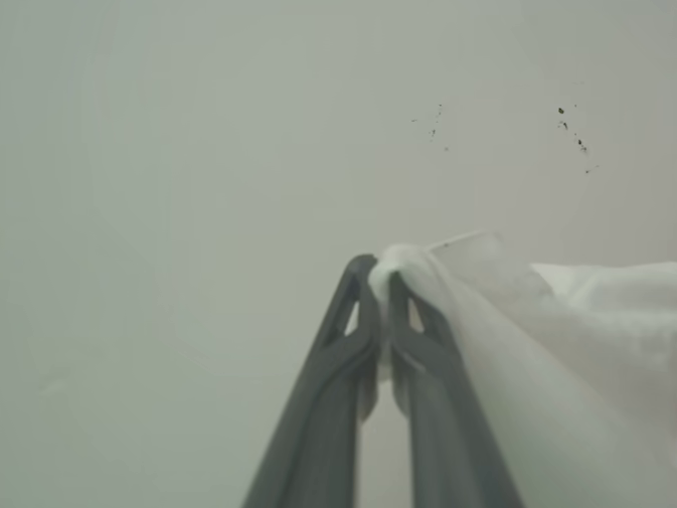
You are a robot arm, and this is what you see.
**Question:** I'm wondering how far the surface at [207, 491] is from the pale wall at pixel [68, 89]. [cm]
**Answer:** about 27.1 cm

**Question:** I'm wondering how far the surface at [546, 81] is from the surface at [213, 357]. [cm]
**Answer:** about 27.8 cm

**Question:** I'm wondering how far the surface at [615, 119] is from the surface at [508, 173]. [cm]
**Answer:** about 8.1 cm

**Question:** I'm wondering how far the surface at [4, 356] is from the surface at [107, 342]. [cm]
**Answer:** about 6.6 cm

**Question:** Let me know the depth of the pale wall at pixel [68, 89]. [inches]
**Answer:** about 13.2 in

